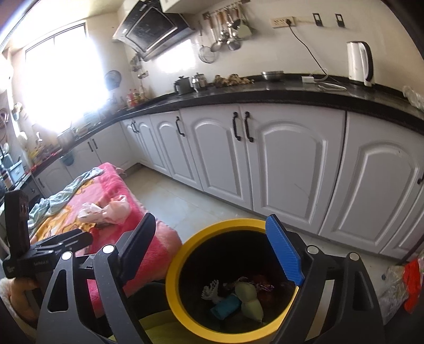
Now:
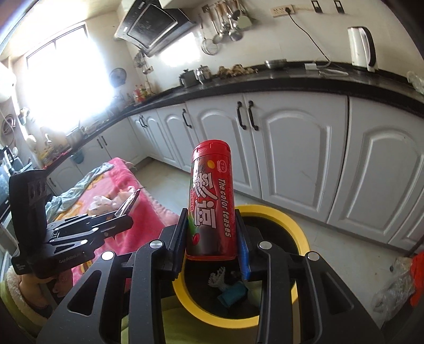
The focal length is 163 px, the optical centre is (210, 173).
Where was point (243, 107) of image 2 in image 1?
[239, 118]
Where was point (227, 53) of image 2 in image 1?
[224, 61]
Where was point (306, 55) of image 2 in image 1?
[303, 68]
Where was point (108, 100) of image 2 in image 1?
[102, 103]
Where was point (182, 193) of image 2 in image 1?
[171, 202]
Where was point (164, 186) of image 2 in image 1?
[153, 193]
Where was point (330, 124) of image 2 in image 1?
[326, 138]
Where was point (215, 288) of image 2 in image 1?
[208, 301]
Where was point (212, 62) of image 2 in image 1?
[208, 71]
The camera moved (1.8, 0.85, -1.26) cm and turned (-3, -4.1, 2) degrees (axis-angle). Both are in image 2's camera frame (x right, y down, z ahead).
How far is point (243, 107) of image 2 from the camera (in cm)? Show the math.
Same point in image 1: (239, 118)
Lens distortion: too large to triangulate
Estimated depth ≈ 61.1 cm
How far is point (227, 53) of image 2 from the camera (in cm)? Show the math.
Same point in image 1: (224, 61)
Lens distortion: too large to triangulate
Estimated depth ≈ 99.7 cm
